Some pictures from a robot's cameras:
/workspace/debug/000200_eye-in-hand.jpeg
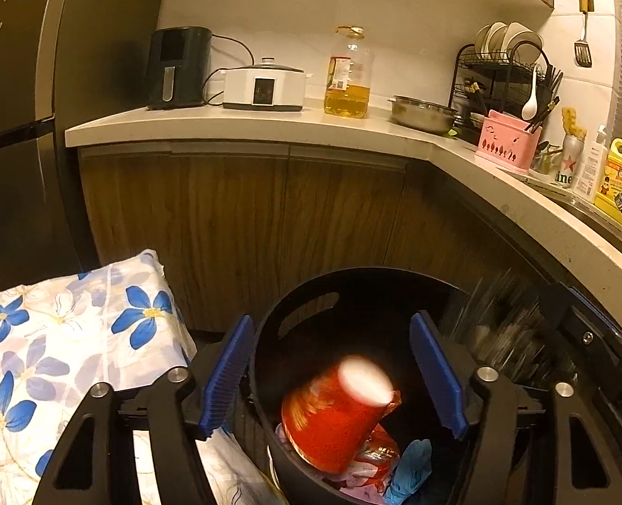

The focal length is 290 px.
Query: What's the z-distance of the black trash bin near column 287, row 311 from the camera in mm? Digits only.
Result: 235
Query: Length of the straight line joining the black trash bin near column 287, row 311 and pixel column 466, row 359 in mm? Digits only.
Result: 172
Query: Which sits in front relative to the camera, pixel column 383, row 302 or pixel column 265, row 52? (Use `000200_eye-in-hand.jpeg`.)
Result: pixel column 383, row 302
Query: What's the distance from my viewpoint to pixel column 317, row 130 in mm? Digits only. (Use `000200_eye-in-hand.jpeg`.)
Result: 600
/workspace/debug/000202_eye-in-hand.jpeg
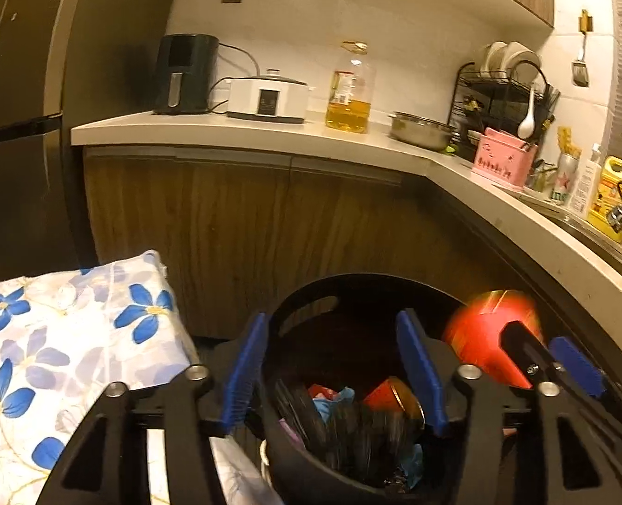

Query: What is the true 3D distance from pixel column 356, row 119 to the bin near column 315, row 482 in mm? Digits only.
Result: 1005
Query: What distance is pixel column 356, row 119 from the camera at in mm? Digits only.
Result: 920
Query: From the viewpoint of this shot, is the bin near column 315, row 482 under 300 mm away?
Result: Yep.
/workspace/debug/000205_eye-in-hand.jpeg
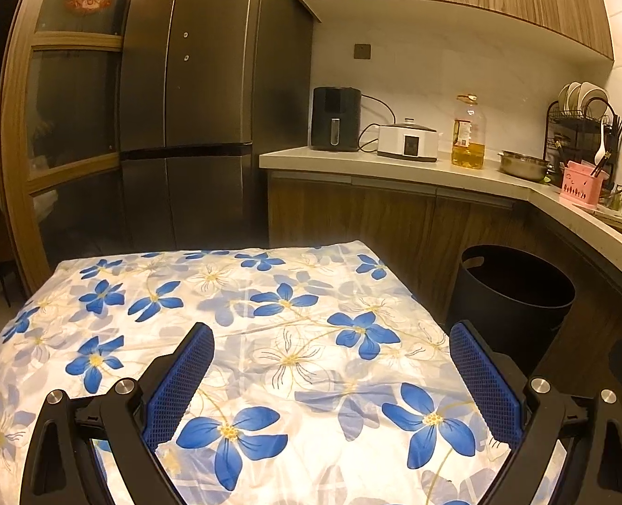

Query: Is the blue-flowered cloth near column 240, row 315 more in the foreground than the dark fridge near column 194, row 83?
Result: Yep.
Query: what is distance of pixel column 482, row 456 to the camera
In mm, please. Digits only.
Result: 192
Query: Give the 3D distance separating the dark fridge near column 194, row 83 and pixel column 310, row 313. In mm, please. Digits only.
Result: 913
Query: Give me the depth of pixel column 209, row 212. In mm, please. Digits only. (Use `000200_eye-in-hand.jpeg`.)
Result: 704
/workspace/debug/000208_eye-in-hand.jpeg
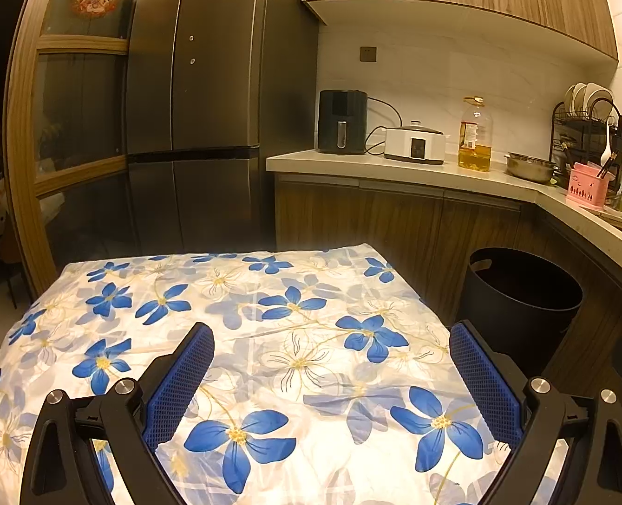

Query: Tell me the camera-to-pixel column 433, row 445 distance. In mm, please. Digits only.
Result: 216
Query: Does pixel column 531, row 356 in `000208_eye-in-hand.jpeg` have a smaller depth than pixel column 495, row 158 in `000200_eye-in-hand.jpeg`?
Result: Yep.
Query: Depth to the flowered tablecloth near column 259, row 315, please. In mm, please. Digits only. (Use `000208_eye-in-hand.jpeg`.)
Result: 403
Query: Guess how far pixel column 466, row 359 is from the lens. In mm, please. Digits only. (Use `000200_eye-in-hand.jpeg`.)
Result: 78
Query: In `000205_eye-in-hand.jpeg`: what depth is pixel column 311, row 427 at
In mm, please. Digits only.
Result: 244
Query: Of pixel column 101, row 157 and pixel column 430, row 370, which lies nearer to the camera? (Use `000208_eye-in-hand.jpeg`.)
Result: pixel column 430, row 370
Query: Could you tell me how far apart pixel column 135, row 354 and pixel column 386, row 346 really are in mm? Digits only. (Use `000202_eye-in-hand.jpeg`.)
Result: 287
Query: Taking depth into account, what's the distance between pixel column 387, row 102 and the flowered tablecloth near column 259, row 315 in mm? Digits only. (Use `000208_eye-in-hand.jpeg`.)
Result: 1317
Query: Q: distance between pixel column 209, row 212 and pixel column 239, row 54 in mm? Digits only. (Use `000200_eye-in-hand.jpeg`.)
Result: 719
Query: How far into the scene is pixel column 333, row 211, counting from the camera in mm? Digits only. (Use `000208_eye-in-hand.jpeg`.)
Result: 1032
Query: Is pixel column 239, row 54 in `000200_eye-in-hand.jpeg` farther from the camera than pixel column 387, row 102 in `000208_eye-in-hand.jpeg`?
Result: Nope.
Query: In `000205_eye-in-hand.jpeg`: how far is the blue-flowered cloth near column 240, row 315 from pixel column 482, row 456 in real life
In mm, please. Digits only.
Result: 354
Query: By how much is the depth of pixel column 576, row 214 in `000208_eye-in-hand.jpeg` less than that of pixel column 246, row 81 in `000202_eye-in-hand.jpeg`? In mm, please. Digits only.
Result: 279
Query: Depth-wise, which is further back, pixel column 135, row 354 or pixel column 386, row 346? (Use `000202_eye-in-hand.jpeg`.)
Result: pixel column 386, row 346
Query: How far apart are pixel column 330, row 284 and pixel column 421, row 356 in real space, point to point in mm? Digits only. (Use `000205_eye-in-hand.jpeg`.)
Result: 219
